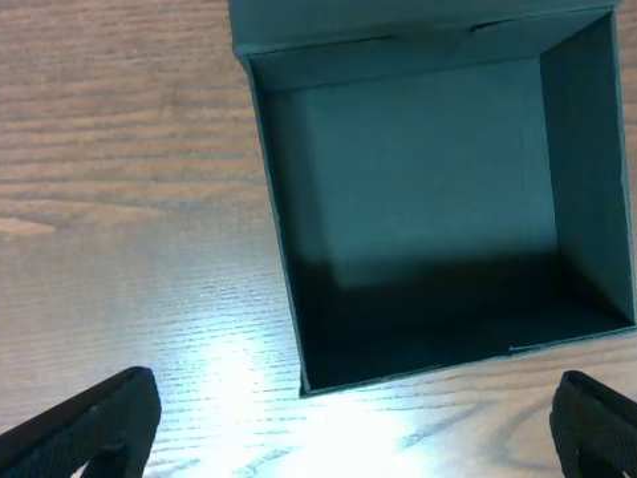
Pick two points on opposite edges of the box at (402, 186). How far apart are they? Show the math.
Real size ~ 21.3 cm
Opposite edges: (271, 197), (625, 170)
Size in the image = sqrt((625 - 271)**2 + (197 - 170)**2) = 355 px
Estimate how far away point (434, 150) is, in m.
0.301
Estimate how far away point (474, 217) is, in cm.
30.9
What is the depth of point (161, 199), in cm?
29.1
